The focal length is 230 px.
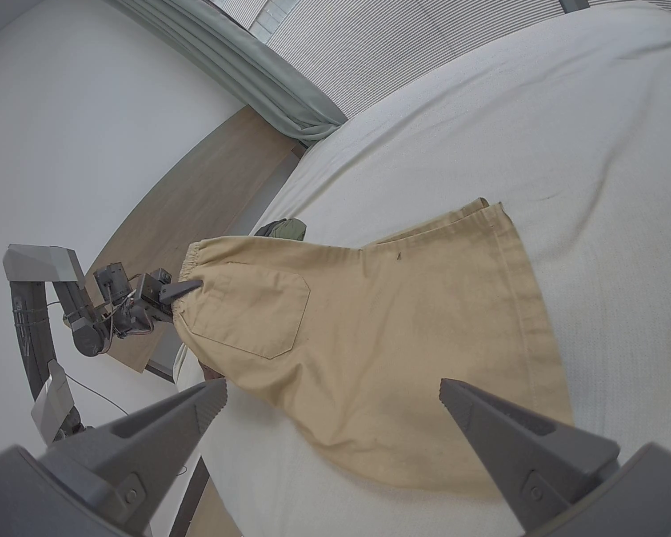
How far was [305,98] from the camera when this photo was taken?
106.6 centimetres

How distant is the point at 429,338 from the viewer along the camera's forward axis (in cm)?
19.7

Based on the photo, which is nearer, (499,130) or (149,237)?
(499,130)

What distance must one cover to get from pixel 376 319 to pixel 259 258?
18.5 centimetres

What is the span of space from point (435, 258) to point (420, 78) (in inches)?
38.45

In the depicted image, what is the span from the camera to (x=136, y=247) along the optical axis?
751 millimetres

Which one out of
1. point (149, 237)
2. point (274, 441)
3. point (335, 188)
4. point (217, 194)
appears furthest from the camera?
point (217, 194)

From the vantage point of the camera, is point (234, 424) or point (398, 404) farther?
point (234, 424)

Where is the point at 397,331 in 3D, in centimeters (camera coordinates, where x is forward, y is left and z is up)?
(22.3, -6.3, -6.3)

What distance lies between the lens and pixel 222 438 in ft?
1.009

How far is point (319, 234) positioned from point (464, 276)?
1.128ft

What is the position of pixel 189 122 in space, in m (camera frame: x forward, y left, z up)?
(0.952, 0.763, 0.770)

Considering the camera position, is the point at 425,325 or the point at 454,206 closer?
the point at 425,325

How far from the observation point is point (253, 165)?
1.130 m

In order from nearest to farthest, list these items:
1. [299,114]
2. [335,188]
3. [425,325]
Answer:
[425,325] < [335,188] < [299,114]

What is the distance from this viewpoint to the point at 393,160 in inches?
17.76

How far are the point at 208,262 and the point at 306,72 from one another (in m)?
1.297

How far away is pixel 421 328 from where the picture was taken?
209 millimetres

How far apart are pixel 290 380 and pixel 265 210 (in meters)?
0.928

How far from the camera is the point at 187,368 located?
65.2cm

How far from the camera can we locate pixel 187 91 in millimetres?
941

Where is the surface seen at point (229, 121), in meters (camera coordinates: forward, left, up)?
(1.063, 0.585, 0.810)

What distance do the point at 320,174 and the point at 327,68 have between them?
767 mm
